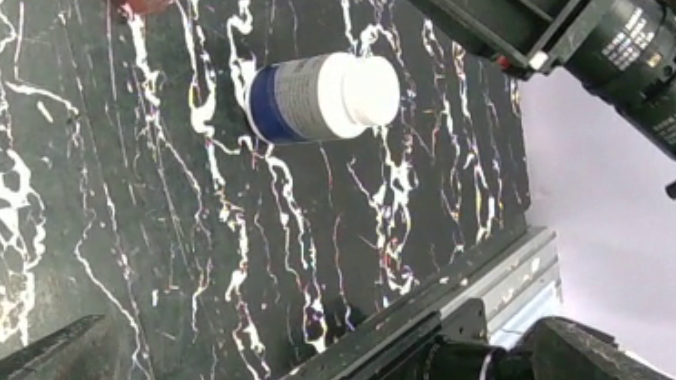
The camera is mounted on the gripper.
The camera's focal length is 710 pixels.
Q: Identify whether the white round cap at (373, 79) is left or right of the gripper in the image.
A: right
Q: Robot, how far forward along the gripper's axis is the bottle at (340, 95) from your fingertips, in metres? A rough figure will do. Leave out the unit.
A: 0.24
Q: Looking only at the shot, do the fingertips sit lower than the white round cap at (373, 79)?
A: yes
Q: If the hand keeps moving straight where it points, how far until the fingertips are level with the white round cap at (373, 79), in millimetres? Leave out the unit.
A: 247
